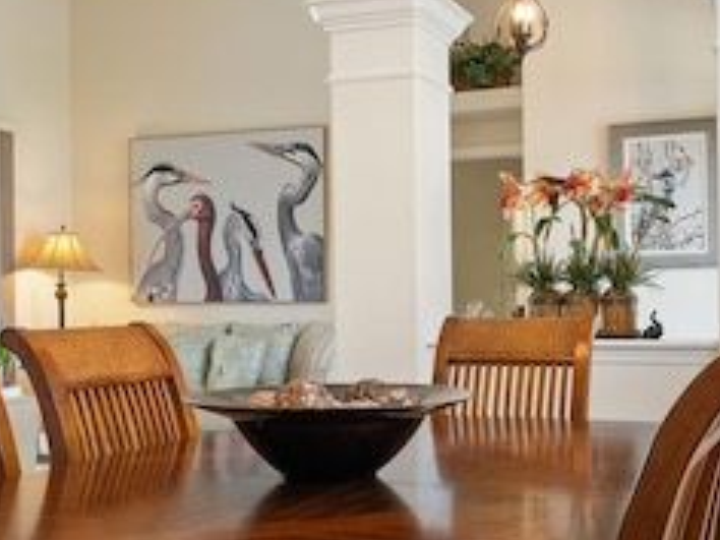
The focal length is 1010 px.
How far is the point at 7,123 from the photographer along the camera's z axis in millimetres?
6595

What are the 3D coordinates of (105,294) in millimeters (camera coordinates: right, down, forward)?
(-1693, 175, 6934)

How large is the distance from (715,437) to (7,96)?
6302 millimetres

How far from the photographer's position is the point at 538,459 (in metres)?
1.67

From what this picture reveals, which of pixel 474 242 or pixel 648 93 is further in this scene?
pixel 474 242

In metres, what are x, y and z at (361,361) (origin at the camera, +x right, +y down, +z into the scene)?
(0.01, 0.30, 3.30)

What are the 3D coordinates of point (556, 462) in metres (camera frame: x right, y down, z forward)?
(0.33, 0.32, 1.63)

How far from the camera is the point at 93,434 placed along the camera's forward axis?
1883 millimetres

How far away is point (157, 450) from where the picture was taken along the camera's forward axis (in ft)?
6.32

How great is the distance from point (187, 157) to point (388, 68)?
3603mm

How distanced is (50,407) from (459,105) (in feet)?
15.2

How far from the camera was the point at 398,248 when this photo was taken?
3.29 m

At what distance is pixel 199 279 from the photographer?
6601 mm

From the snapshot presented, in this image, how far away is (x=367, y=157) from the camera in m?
3.33

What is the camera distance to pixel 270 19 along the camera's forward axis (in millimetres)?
6589

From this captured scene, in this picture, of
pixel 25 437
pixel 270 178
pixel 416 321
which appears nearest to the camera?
pixel 416 321

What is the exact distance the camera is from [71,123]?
7.10 m

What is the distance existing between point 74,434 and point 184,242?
4.89 metres

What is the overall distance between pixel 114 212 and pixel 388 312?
409 centimetres

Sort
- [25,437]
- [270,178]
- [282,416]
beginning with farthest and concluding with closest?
[270,178]
[25,437]
[282,416]

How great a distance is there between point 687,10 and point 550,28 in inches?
29.4

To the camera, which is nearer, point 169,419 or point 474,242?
point 169,419
